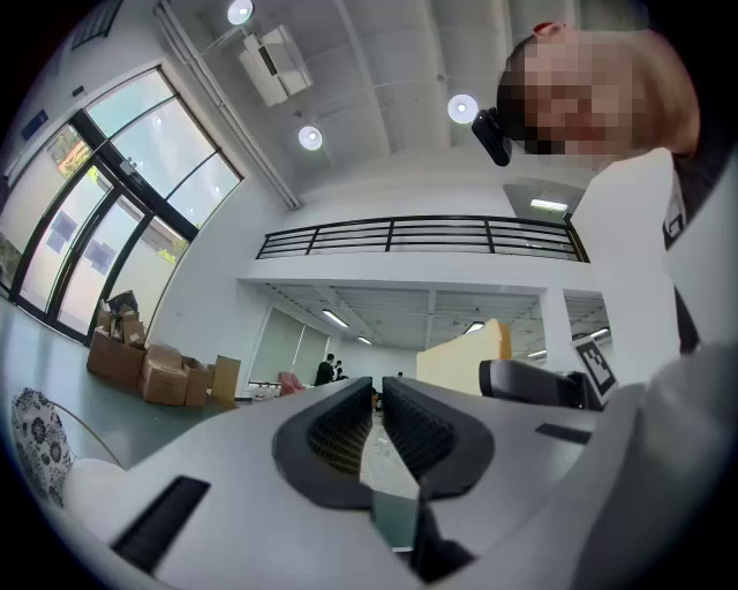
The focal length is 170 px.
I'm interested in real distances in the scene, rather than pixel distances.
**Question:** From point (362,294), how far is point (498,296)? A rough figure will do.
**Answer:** About 241 cm.

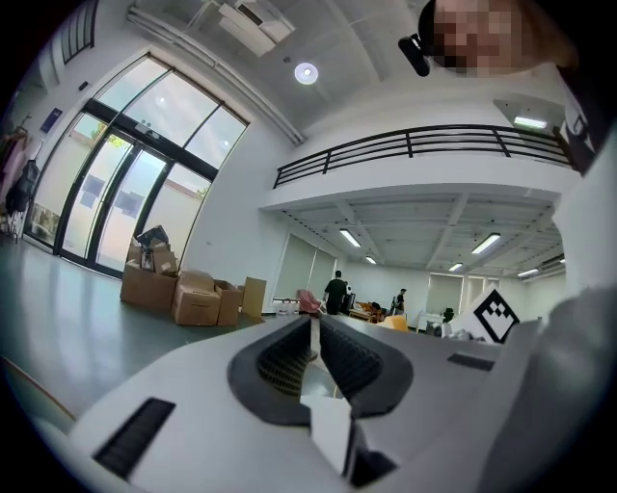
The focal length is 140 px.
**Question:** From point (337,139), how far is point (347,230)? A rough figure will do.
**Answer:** About 222 cm.

